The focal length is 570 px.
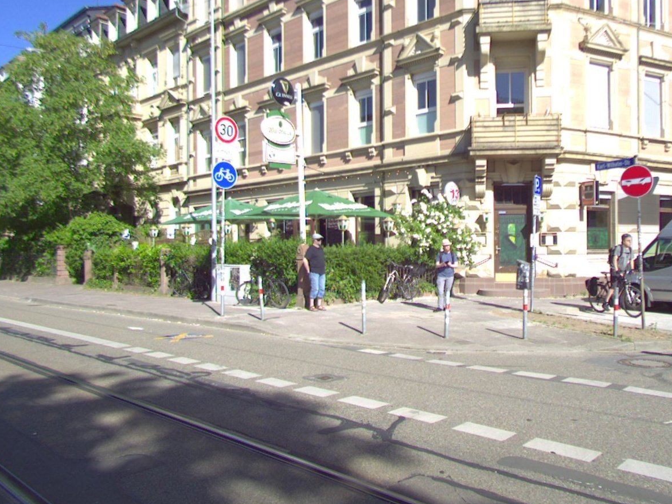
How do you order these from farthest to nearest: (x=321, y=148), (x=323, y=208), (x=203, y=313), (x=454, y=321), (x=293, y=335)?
(x=321, y=148)
(x=323, y=208)
(x=203, y=313)
(x=454, y=321)
(x=293, y=335)

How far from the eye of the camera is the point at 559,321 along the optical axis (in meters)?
12.2

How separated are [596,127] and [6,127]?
1006 inches

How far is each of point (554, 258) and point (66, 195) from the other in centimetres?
2134

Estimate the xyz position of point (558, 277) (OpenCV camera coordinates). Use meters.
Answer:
(6.79, 0.76, 16.85)

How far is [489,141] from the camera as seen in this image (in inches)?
641

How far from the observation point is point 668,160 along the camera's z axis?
1880 centimetres

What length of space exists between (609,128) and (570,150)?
2.10 meters

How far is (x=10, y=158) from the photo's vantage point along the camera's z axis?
25474 millimetres

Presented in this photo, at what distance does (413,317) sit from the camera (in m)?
12.7

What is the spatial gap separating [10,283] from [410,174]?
22.7 m

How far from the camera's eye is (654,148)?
60.9 ft

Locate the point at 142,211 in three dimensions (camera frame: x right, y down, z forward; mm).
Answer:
(-10811, -2214, 33403)

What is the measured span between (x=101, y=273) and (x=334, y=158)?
9.87 m

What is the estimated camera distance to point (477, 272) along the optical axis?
686 inches

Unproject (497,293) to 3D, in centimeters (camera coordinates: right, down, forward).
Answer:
(487, 122, 1677)

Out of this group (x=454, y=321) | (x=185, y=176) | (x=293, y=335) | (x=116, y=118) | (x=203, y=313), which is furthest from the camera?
(x=185, y=176)

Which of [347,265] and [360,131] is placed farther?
[360,131]

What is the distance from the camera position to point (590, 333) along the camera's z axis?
10.2 m

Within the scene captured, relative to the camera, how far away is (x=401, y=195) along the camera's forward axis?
63.6 ft

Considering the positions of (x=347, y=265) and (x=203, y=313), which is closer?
(x=203, y=313)

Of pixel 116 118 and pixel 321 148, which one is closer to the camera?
pixel 321 148

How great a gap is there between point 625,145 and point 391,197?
7.92 meters
